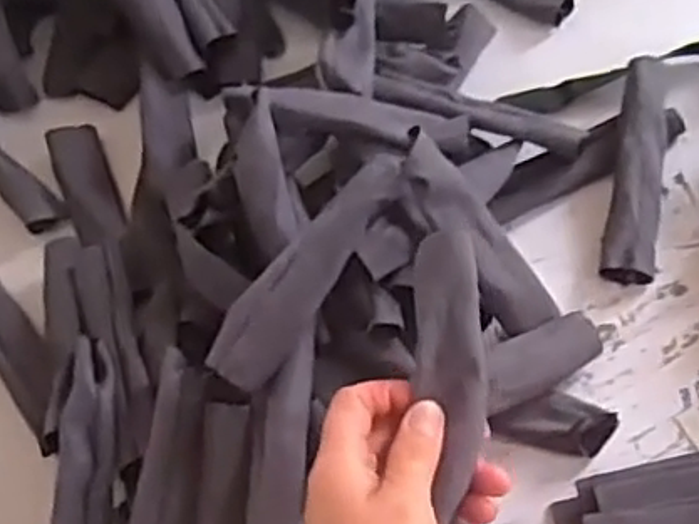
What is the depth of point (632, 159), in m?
0.598
